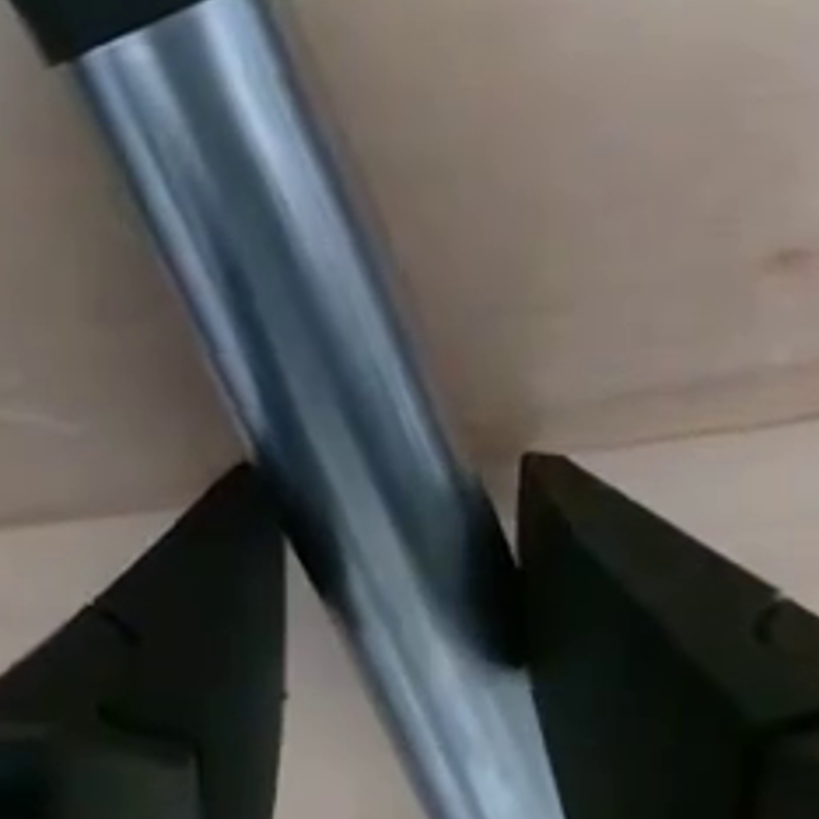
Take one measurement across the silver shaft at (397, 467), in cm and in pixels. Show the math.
True size ≈ 1.3 cm
Opposite edges: (302, 512), (451, 442)
Size in the image = √((451 - 302)² + (512 - 442)²) = 165 px
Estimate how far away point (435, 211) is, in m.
0.090
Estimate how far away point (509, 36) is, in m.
0.085
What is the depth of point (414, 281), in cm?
9.2
